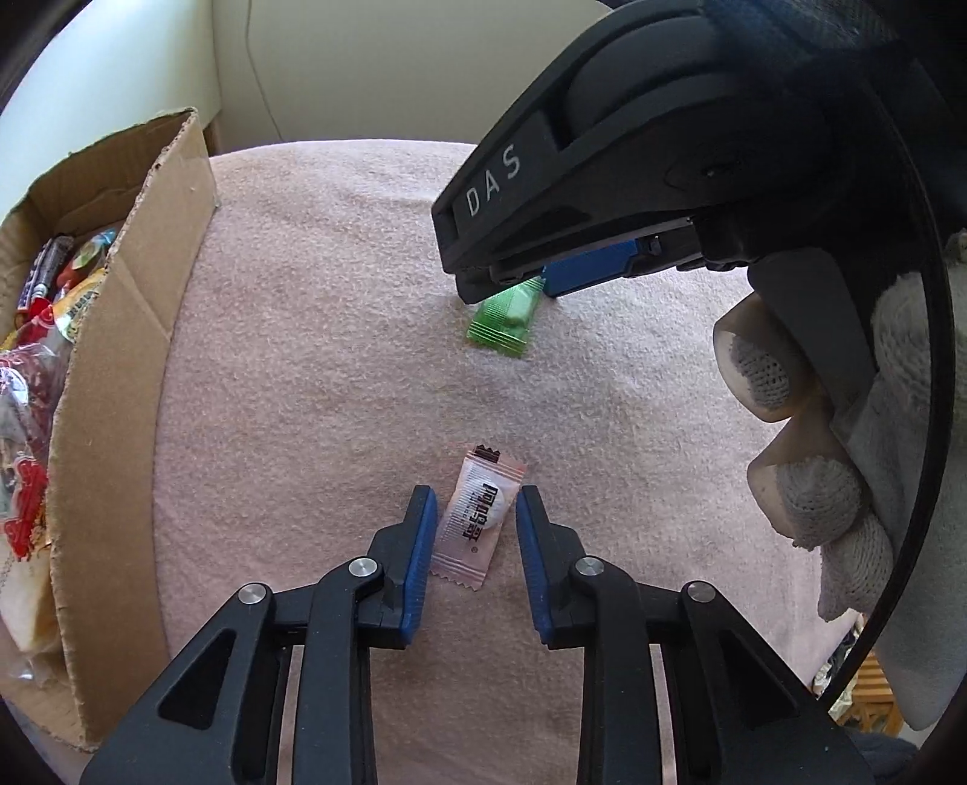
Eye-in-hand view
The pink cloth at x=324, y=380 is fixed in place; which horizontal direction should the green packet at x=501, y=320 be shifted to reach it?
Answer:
Left.
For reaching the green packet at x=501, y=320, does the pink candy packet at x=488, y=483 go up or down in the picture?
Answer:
Up.
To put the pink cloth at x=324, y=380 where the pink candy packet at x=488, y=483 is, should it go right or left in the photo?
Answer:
Right.
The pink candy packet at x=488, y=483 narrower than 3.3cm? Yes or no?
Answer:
Yes.
